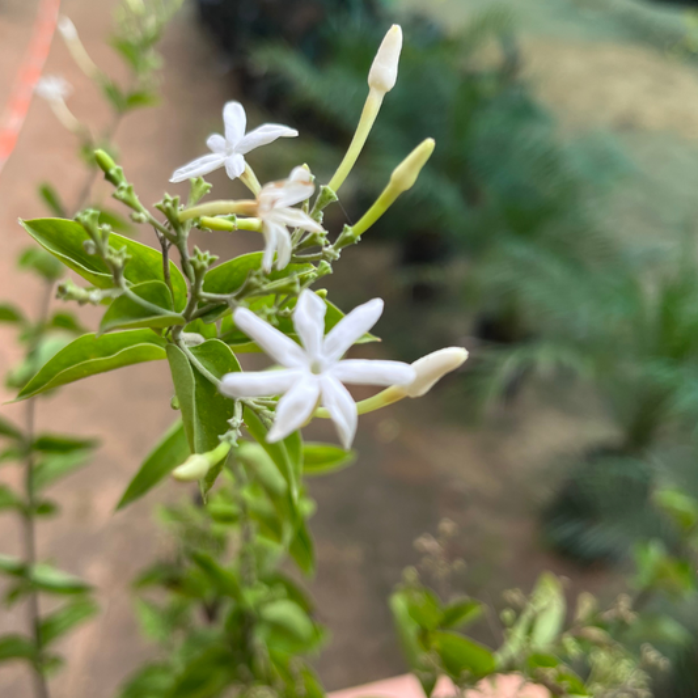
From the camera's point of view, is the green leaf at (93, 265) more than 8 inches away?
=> No
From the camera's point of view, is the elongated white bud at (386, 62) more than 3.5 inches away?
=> Yes
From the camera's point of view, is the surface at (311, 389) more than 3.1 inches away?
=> Yes
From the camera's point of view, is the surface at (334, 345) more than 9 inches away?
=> No
